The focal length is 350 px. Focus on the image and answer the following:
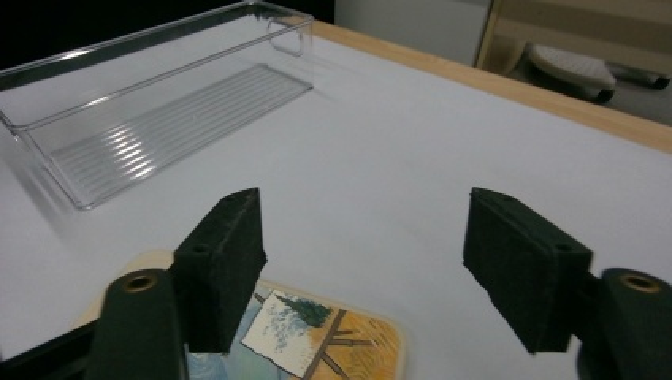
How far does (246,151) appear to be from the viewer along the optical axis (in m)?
0.303

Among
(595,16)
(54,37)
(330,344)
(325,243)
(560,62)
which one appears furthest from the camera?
(560,62)

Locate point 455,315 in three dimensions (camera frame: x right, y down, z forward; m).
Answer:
(0.068, 0.071, 0.192)

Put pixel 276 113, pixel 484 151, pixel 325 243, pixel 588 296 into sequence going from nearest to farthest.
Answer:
pixel 588 296 → pixel 325 243 → pixel 484 151 → pixel 276 113

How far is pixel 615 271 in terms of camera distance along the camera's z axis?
0.219ft

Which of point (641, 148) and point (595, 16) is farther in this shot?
point (595, 16)

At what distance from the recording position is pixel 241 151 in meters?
0.303

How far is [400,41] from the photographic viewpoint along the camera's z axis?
1.564 metres

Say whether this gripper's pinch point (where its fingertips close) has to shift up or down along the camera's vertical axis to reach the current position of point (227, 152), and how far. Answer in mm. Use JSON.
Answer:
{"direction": "up", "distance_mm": 39}

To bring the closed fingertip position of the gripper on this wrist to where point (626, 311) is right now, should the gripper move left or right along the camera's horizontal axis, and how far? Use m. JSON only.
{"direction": "right", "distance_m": 0.039}

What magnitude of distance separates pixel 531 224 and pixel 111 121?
30.2cm

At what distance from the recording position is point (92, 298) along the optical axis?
0.202 metres

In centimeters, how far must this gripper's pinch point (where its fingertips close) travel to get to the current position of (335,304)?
9.2

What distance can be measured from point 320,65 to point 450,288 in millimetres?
320

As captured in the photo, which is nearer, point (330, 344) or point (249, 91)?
point (330, 344)

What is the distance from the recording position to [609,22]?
1.089 m

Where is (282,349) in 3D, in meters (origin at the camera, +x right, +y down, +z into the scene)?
(-0.026, 0.078, 0.169)

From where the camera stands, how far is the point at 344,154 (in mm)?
299

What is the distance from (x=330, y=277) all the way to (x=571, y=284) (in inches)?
6.12

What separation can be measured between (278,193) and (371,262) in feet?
0.300

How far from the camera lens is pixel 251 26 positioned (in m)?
0.383

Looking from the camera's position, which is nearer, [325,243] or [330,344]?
[330,344]

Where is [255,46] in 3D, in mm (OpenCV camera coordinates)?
(-72, -131, 313)

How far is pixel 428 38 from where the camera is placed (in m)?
1.470

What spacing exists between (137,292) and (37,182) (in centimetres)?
29.5

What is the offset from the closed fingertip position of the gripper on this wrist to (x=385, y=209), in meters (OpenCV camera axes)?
(0.028, 0.008, 0.139)

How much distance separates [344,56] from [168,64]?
21.1 centimetres
